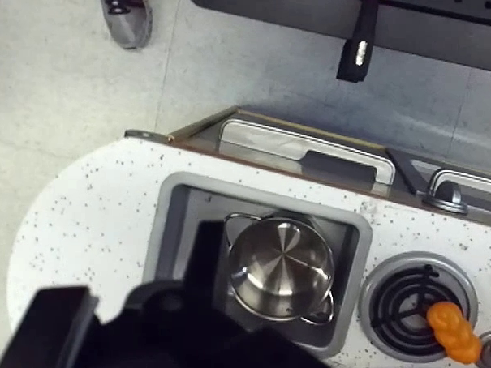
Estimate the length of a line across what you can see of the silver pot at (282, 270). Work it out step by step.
Actual size ~ 12.8 cm
Edges: (281, 217), (281, 322)
Size in pixels = 322 - 217 = 105 px
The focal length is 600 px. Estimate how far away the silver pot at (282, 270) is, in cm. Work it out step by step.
Depth = focal length * actual size / size in pixels = 600 * 12.8 / 105 = 73.1 cm
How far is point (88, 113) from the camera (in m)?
1.334
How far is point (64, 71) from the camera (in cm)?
132.2
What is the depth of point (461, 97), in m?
1.223
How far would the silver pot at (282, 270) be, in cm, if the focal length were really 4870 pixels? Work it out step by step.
Depth = focal length * actual size / size in pixels = 4870 * 12.8 / 105 = 593.7 cm
